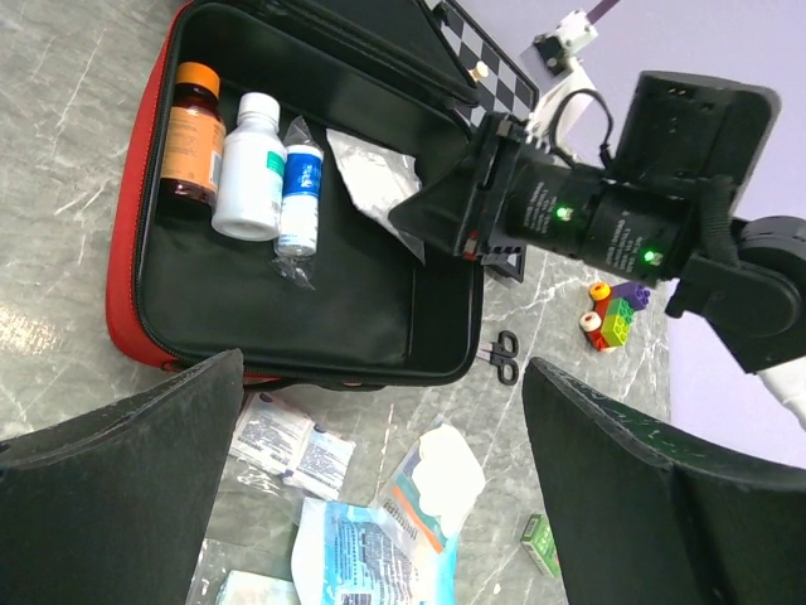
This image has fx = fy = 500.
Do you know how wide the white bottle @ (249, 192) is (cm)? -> roughly 4.0cm
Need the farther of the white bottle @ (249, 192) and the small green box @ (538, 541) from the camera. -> the small green box
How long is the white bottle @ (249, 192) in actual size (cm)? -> roughly 10.7cm
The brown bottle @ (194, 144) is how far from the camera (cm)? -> roughly 31.1cm
